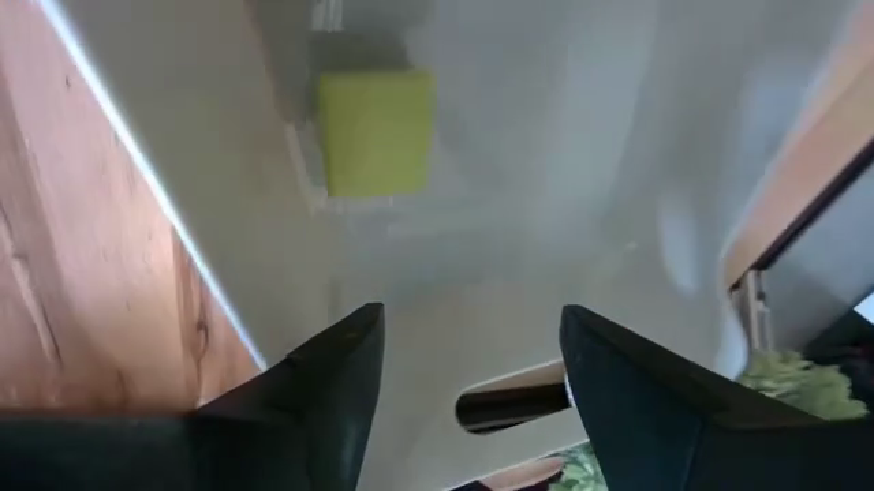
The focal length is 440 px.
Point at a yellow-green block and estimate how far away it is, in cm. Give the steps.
Position in the image: (374, 104)
Edge pixels: (321, 135), (431, 133)
Size in pixels = sqrt((431 - 321)**2 + (135 - 133)**2) = 110 px
Real size ~ 3.3 cm
Distance = focal length * real size / size in pixels = 440 * 3.3 / 110 = 13.2 cm
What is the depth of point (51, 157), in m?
0.117
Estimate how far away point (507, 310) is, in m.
0.217
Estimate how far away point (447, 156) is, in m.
0.150
